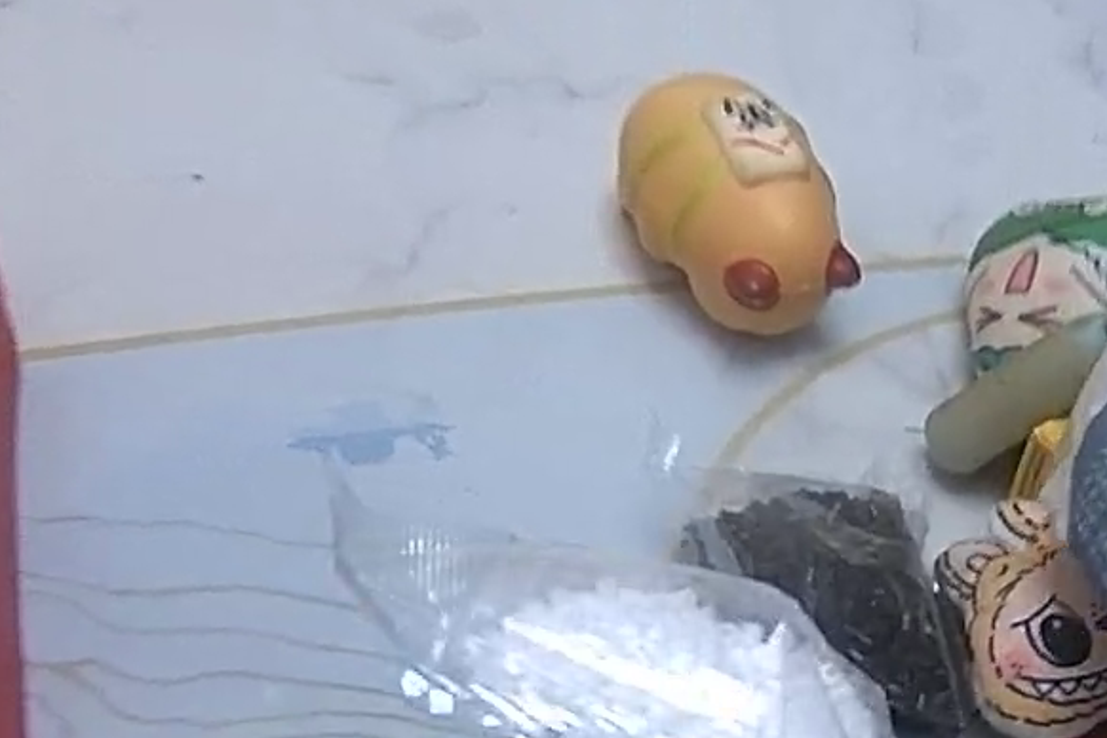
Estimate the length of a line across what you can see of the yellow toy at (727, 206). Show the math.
Actual size ≈ 4.7 cm
Edges: (645, 250), (817, 160)
Apparent size = √((817 - 645)² + (250 - 160)²) = 194 px
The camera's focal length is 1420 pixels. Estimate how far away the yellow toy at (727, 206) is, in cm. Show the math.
Distance from the camera = focal length × actual size / apparent size = 1420 × 4.7 / 194 = 34.4 cm
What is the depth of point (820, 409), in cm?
33.9
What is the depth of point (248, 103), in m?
0.388
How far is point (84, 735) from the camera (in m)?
0.246
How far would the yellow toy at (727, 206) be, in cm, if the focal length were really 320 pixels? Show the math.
Distance from the camera = focal length × actual size / apparent size = 320 × 4.7 / 194 = 7.8 cm
